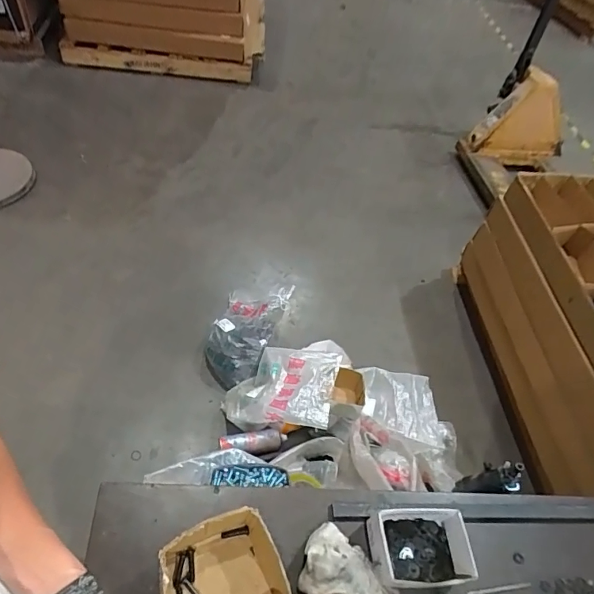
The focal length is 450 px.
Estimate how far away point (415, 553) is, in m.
0.58
